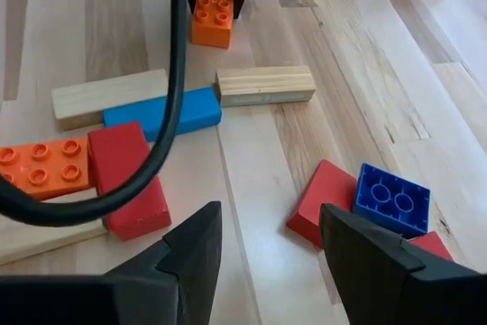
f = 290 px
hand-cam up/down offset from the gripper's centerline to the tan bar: up: 1.4 inches
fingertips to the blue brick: 4.4 inches
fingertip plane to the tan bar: 5.2 inches
